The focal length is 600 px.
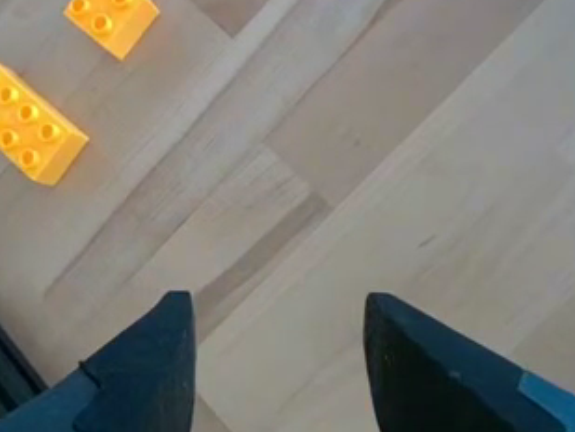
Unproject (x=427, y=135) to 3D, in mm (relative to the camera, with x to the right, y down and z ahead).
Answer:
(61, -36, 277)

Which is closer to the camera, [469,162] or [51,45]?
[469,162]

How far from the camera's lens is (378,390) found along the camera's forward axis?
99 millimetres

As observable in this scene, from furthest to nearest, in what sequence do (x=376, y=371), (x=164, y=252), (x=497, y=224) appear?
(x=164, y=252), (x=497, y=224), (x=376, y=371)

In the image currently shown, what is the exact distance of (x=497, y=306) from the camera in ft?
0.867

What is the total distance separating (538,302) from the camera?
26.2 cm

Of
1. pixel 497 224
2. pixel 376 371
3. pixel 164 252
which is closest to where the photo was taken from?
pixel 376 371

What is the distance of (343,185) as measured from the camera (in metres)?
0.280

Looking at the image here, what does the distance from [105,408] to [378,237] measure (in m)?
0.220

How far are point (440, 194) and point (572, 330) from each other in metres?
0.076

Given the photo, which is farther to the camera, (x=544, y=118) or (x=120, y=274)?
(x=120, y=274)

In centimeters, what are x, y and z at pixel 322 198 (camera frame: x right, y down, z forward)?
(1.5, -0.8, 28.1)

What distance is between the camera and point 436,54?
0.280 metres

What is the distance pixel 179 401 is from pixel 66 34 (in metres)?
0.276

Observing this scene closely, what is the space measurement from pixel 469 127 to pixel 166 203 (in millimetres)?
144

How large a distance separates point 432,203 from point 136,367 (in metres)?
0.216

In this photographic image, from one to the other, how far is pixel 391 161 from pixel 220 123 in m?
0.083

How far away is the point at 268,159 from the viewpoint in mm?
287

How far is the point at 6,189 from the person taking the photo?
12.19 inches

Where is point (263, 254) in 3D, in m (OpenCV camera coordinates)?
(-0.012, 0.018, 0.283)

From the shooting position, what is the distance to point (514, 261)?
265 mm

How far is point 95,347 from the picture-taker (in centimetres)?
29.2
